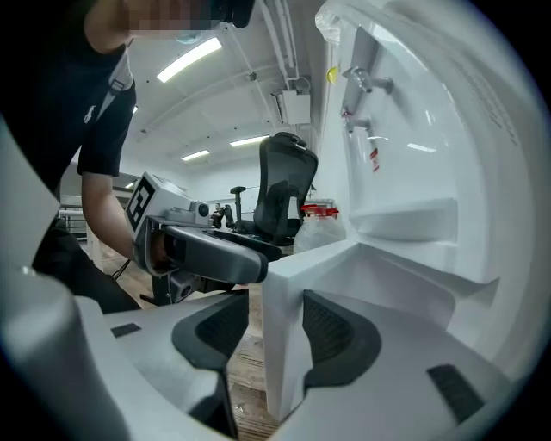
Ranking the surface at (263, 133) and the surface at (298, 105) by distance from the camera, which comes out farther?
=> surface at (263, 133)
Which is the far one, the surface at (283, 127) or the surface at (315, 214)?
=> surface at (283, 127)
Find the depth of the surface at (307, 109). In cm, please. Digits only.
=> 214
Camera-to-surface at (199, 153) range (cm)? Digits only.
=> 368
